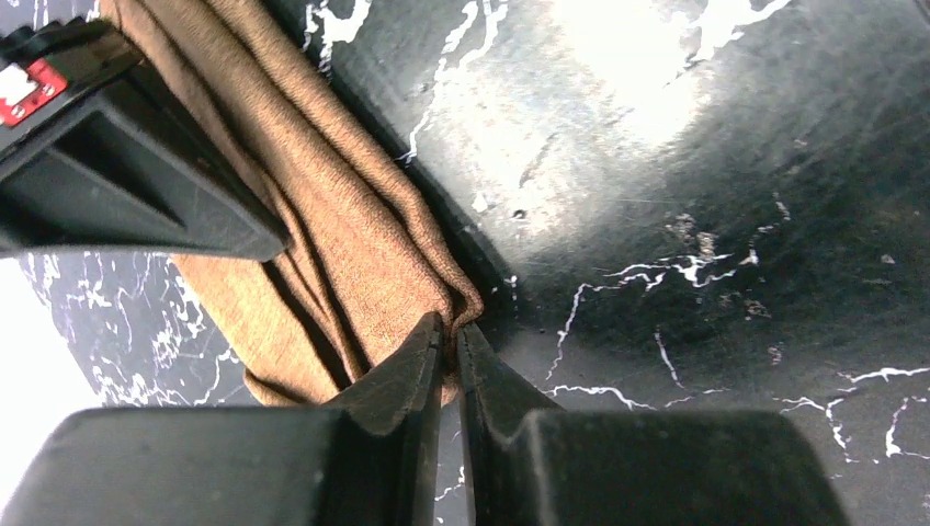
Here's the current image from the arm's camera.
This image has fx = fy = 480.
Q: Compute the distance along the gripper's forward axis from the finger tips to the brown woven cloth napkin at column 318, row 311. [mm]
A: Approx. 29 millimetres
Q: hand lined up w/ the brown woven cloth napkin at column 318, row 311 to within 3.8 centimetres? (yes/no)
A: No
